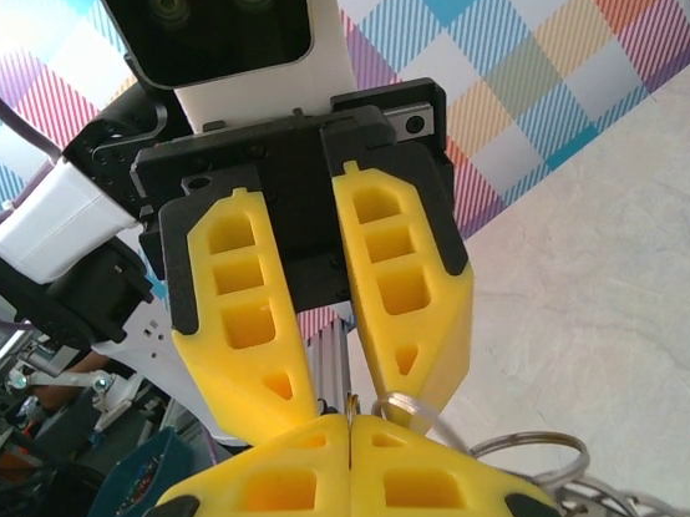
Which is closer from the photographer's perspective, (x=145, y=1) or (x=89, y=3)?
(x=145, y=1)

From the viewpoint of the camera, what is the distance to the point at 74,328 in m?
0.425

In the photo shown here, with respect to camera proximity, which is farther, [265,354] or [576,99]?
[576,99]

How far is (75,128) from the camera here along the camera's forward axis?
2.345ft

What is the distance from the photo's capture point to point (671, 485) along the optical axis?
1.159 ft

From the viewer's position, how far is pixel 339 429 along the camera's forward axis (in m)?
0.083

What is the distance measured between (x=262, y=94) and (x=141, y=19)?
47 millimetres

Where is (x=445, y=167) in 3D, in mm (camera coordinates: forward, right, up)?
(163, 33, 30)

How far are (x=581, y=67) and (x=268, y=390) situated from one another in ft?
2.544

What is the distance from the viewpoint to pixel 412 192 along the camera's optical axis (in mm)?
123

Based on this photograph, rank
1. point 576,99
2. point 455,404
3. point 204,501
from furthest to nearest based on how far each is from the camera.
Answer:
point 576,99 → point 455,404 → point 204,501

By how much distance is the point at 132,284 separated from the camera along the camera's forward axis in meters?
0.452

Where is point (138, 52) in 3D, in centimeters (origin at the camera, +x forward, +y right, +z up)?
(11.7, -5.0, 5.0)

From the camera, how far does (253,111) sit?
0.156 metres

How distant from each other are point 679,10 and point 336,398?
28.99 inches

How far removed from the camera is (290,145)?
13.9cm

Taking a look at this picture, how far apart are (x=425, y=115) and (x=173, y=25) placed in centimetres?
8.0
